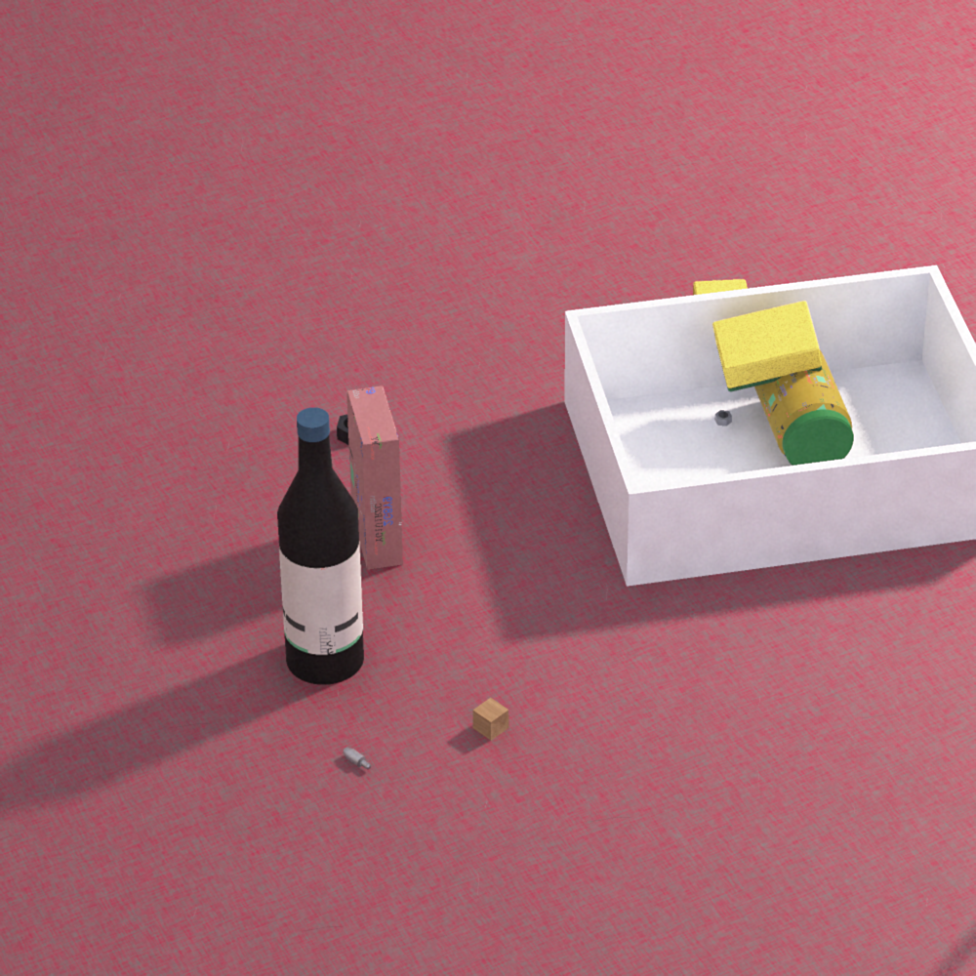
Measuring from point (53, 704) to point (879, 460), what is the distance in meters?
0.84

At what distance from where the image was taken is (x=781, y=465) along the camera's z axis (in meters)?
3.59

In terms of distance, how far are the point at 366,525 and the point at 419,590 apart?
0.277 feet

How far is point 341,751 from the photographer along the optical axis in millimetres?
3275

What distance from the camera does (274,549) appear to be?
11.473 feet

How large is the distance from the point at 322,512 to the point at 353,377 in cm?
51.3

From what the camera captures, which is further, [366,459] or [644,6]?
[644,6]

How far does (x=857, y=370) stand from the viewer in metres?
3.71

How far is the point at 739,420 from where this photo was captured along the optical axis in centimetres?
364.6

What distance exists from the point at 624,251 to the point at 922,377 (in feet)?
1.28

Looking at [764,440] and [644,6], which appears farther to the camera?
[644,6]

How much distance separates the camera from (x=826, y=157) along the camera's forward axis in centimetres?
401.9

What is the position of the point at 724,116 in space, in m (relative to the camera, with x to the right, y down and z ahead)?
(0.279, -0.438, 4.085)

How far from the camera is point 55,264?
3870mm

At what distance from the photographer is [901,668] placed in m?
3.36

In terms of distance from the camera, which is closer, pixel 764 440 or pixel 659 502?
pixel 659 502

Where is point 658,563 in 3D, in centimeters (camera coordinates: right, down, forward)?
(16.9, 7.5, 344.0)
